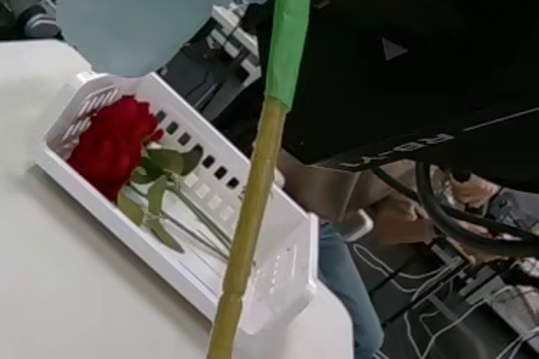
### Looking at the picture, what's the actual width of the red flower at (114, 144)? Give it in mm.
Approximately 75 mm.

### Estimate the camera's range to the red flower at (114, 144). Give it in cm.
Approximately 66.0 cm.

